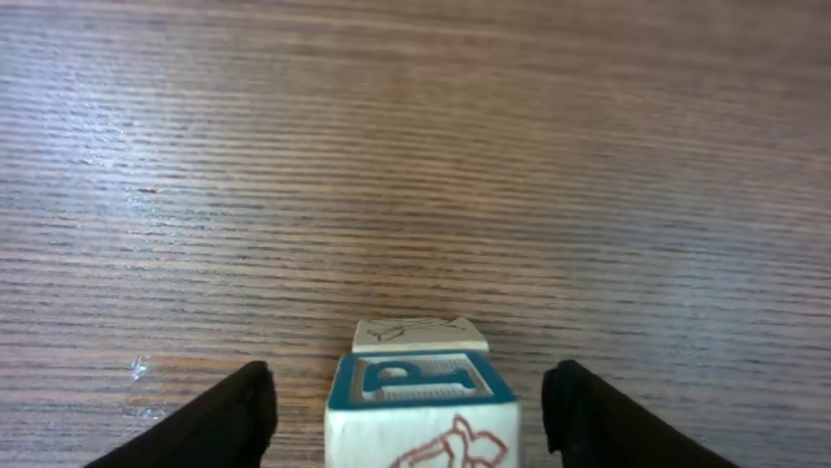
How long is a straight line from the fingertips to the top cube seen at (429, 333)?
0.013 meters
For this image, determine the depth of the blue-lettered cube seen at (422, 407).
a) 0.062 meters b) 0.036 meters
a) 0.062 meters
How much do the fingers need to go left or right to get in line with the blue-lettered cube seen at (422, 407)?
Right 0.002 meters
